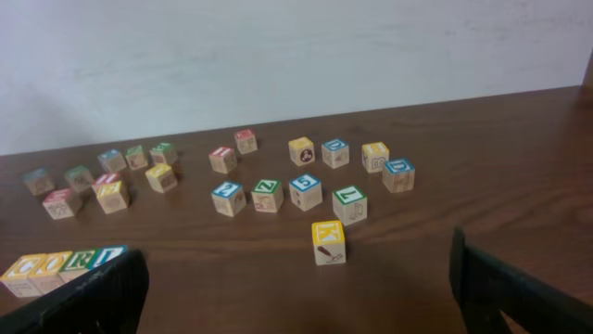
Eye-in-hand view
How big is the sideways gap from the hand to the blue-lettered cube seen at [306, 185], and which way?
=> Roughly 1.4 cm to the right for the blue-lettered cube seen at [306, 185].
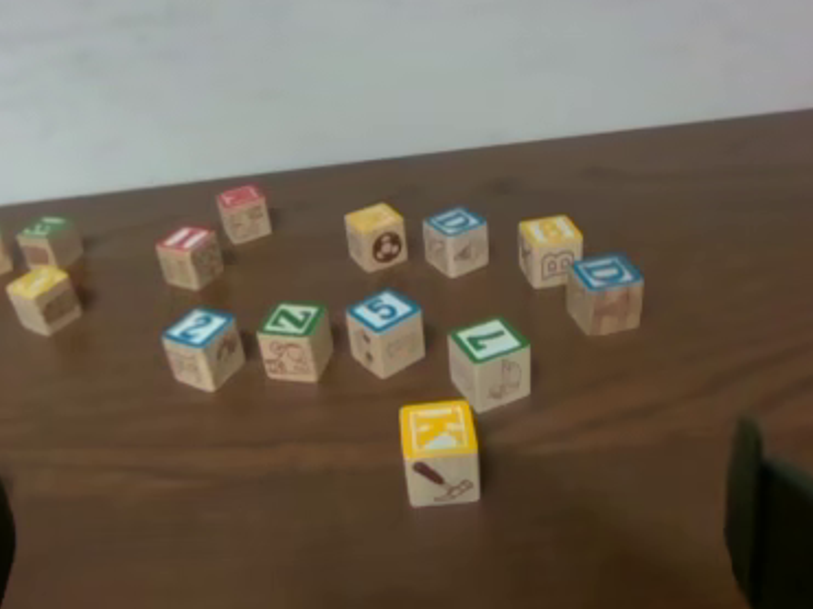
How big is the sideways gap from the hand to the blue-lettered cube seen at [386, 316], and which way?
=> Roughly 1.4 cm to the right for the blue-lettered cube seen at [386, 316].
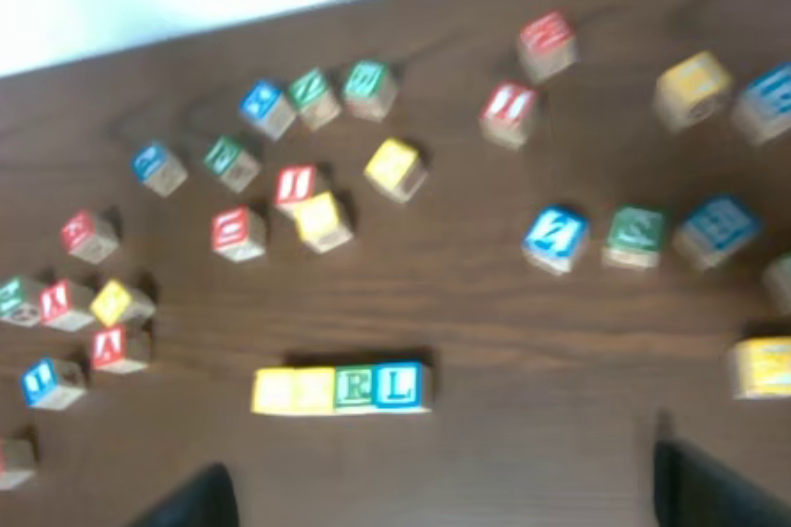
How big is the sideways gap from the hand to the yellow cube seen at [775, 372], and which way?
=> Roughly 19.2 cm to the right for the yellow cube seen at [775, 372].
